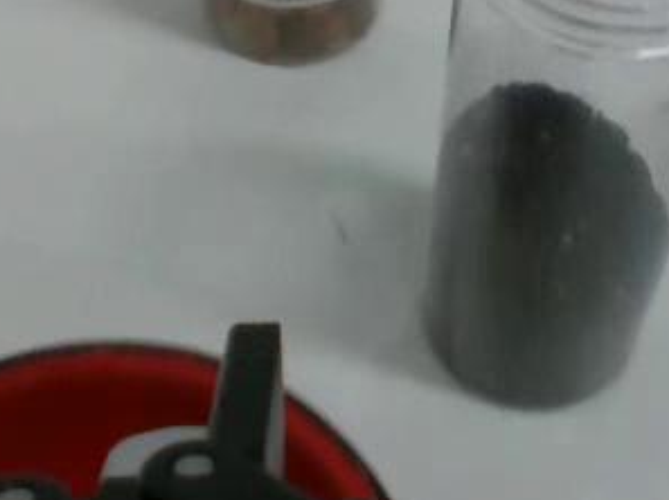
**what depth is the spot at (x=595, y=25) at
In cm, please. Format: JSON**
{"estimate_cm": 25.8}

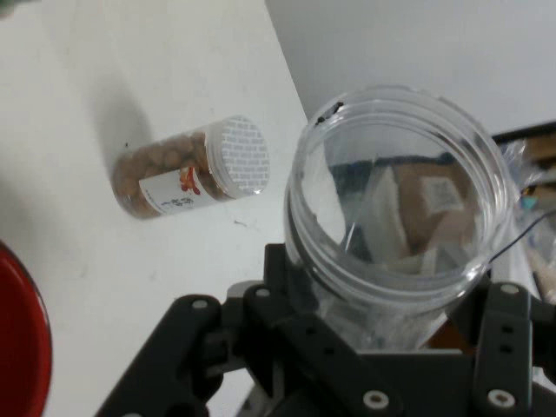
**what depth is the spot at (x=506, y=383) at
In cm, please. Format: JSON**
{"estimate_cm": 9.9}

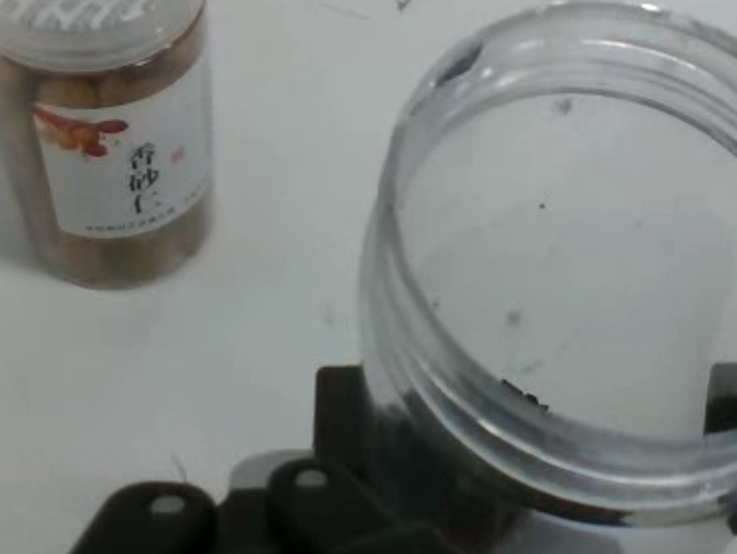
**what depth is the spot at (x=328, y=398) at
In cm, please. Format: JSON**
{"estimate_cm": 17.5}

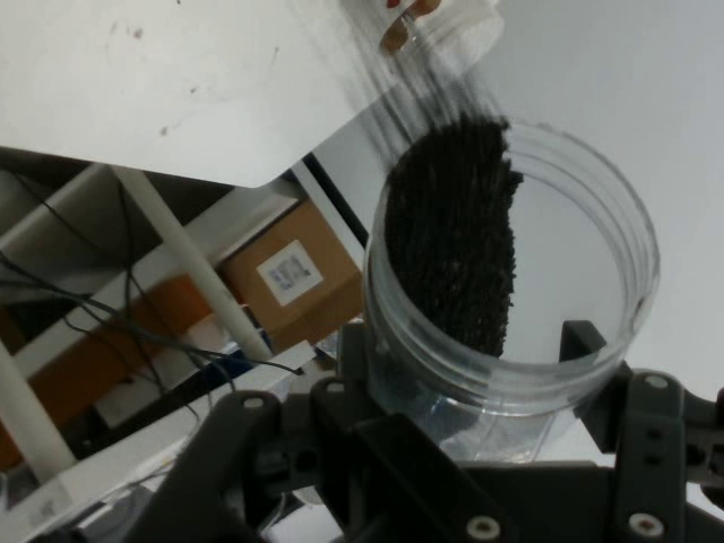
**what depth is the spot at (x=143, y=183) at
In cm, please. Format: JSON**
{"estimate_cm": 114.5}

